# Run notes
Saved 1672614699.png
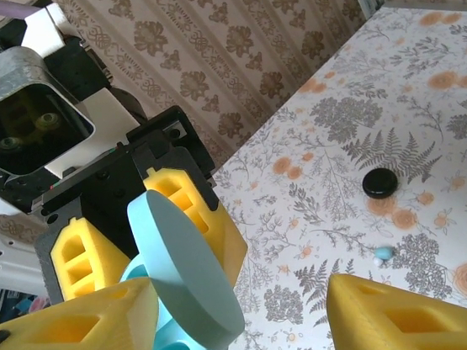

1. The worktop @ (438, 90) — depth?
Roughly 20 in from the viewpoint.
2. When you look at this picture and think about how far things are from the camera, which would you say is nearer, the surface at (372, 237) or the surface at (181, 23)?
The surface at (372, 237), I think.
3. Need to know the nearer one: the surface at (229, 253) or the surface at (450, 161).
The surface at (229, 253) is closest.
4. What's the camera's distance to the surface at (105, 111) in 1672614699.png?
I'd estimate 7 in.
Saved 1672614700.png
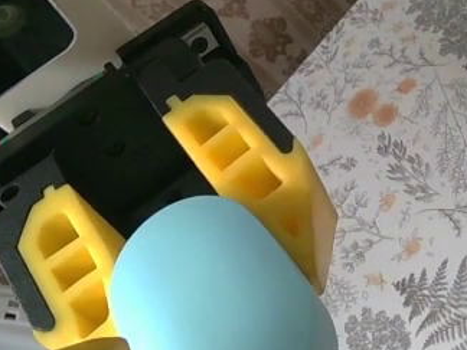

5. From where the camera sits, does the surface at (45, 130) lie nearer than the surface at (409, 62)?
Yes.
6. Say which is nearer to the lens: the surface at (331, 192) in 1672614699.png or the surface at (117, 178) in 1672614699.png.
Looks like the surface at (117, 178) in 1672614699.png.
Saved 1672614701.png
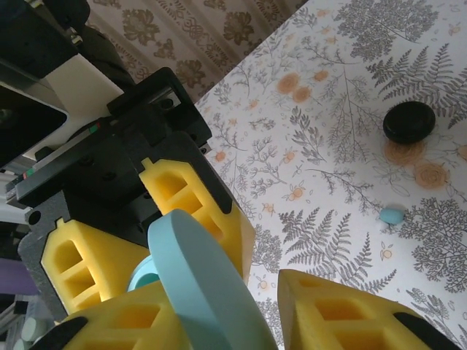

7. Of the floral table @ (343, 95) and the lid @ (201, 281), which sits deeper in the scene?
Probably the floral table.
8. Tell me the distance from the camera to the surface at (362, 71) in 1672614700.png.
I'd say 25 in.
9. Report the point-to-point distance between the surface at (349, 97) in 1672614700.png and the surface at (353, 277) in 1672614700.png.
Roughly 9 in.
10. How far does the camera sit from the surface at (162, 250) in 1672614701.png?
It's 3 in away.
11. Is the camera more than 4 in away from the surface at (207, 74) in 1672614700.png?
Yes.
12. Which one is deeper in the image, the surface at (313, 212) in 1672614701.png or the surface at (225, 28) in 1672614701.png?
the surface at (225, 28) in 1672614701.png
